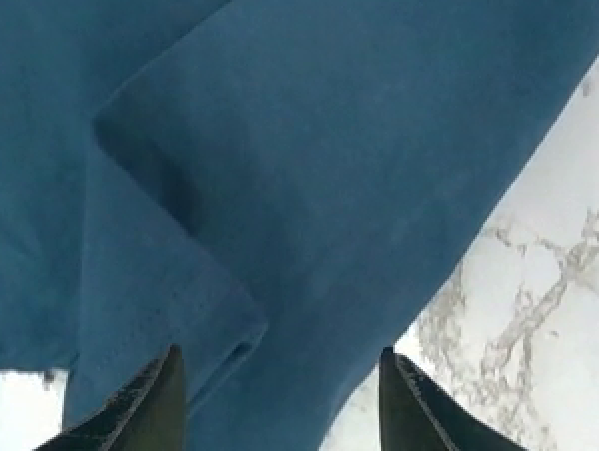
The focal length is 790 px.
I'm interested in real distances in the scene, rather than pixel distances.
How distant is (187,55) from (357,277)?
71mm

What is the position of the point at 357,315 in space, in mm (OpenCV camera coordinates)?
(15, 24, 203)

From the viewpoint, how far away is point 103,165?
18.7 centimetres

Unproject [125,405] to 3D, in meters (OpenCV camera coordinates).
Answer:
(-0.026, 0.027, 0.114)

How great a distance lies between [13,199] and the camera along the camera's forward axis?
0.20 m

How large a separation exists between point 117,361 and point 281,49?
87 mm

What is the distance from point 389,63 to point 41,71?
0.09 metres

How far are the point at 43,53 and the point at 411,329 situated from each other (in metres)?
0.12

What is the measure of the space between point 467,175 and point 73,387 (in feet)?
0.37

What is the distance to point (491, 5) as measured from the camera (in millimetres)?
203

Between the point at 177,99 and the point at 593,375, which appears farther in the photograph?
the point at 593,375

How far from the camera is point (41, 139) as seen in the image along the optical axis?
0.20m

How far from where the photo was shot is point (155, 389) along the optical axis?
0.12 m

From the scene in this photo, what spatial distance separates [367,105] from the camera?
7.95 inches

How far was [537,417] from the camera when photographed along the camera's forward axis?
0.22 m

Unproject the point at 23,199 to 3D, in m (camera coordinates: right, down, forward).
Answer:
(-0.072, -0.007, 0.204)

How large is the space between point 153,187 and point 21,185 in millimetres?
38

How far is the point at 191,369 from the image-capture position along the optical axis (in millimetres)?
174

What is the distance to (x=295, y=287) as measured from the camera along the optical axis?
200mm
